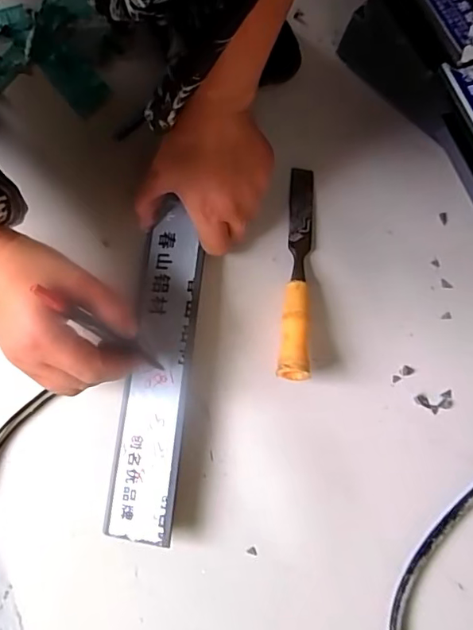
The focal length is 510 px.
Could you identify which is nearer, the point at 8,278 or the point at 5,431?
the point at 8,278

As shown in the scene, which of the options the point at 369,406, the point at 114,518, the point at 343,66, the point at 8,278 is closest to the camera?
the point at 8,278

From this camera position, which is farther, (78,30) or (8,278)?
(78,30)

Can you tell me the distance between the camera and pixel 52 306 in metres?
0.31

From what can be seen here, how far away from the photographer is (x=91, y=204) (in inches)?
17.26

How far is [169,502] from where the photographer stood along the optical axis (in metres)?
0.39

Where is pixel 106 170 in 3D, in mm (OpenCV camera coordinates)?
(-120, -134, 448)

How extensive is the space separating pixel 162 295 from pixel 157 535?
0.591ft

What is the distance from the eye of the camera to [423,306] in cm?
47.9

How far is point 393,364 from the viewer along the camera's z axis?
0.46 meters

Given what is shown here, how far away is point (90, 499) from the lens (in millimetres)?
403

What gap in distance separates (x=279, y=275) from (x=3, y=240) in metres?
0.23

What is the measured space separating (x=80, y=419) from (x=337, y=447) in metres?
0.20

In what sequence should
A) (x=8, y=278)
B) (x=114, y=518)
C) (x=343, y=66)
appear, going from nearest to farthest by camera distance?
1. (x=8, y=278)
2. (x=114, y=518)
3. (x=343, y=66)

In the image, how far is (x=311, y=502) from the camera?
419mm

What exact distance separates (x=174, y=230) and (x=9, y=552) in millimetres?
283

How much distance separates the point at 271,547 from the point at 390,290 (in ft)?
0.77

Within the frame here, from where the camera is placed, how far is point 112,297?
34.5 centimetres

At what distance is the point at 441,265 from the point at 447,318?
4.8 cm

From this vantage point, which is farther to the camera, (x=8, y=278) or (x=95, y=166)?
(x=95, y=166)

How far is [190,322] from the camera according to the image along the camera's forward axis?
0.41 metres

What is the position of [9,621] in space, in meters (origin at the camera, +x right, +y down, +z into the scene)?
(-0.170, 0.225, 0.385)

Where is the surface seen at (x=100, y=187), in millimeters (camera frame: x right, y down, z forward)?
(-125, -117, 445)
